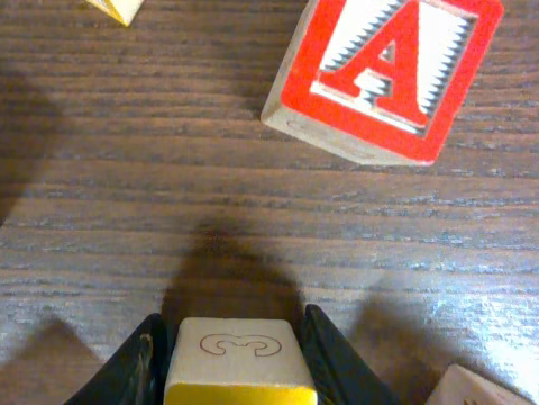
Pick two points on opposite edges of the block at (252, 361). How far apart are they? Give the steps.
Real span: about 2.8 cm
Endpoints: (172, 361), (304, 361)
Apparent span = 304 - 172 = 132 px
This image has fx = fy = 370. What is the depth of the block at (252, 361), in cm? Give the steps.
Depth = focal length * real span / apparent span = 370 * 2.8 / 132 = 7.8 cm
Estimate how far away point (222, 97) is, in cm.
9.2
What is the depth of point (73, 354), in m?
0.10
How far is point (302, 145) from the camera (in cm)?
9.3
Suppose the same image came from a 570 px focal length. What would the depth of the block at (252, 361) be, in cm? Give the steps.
Depth = focal length * real span / apparent span = 570 * 2.8 / 132 = 12.1 cm
